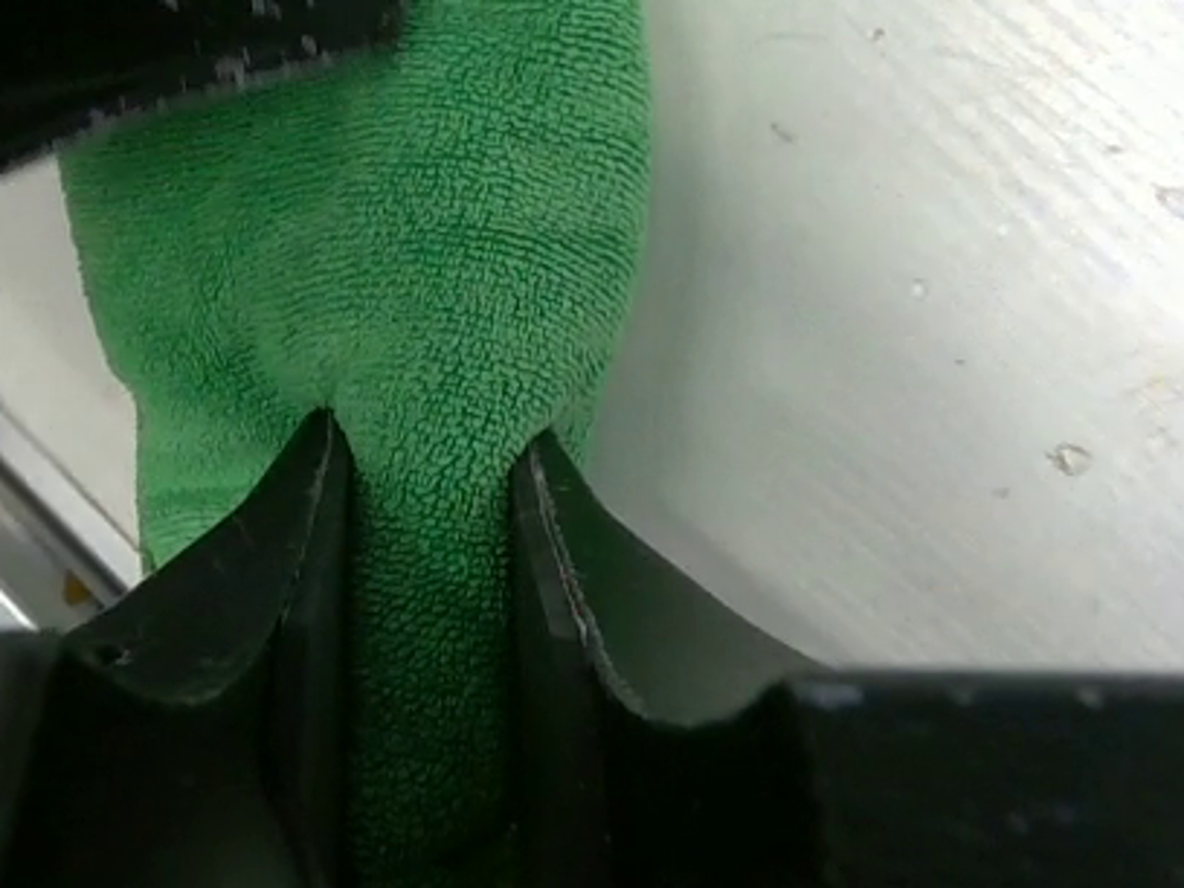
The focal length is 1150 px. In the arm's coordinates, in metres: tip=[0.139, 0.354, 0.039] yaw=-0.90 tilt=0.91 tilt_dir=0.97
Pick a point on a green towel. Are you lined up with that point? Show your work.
Green towel: at (393, 245)
Where the gripper would land if it went straight down: (502, 419)
Error right in the image ≈ 0.003 m
Error up in the image ≈ 0.025 m
Image right, in the arm's axes = (cos(yaw), sin(yaw)) = (cos(-0.90), sin(-0.90)) = (0.622, -0.783)
Image up, in the arm's axes = (-sin(yaw), cos(yaw)) = (0.783, 0.622)
Move = error right * image right + error up * image up = 0.003 * (0.622, -0.783) + 0.025 * (0.783, 0.622) = (0.021, 0.013) m
Goal = tip + move = (0.139, 0.354) + (0.021, 0.013) = (0.160, 0.367) m
Length of the move = sqrt(0.021^2 + 0.013^2) = 0.025 m
Lined up (within 0.02 m)? 0.025 >= 0.02, so no
